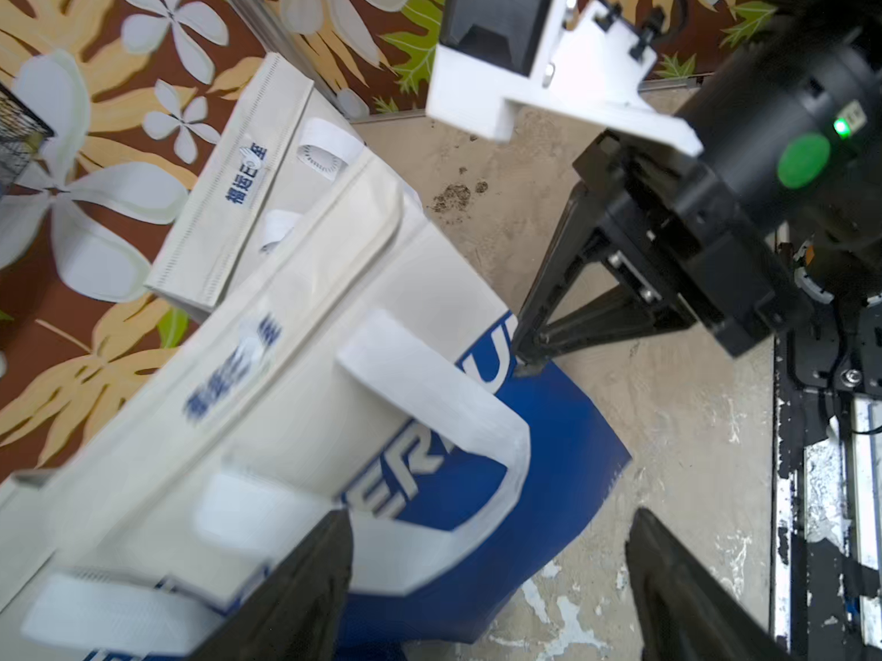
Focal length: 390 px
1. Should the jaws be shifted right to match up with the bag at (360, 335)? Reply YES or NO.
NO
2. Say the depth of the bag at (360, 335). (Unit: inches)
The depth is 5.9 inches.
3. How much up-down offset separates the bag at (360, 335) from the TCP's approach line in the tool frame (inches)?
Moving 0.6 inches up aligns it.
